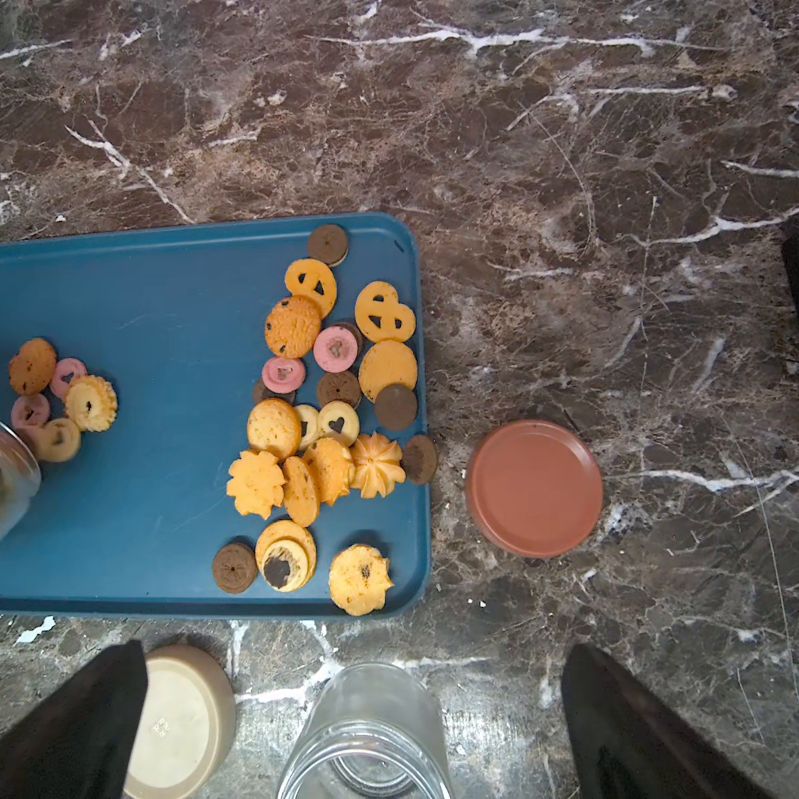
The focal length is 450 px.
Where does the beige lid at column 186, row 717 sit relative to the end effector, in its frame, along all three axes? In cm, please. Positive means right and down and forward.
-10.6, 20.2, 11.0
what depth is the blue tray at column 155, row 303 at
In cm, please.
35.5
The terracotta lid at column 532, row 487 is on the left or the right of the end effector?
right
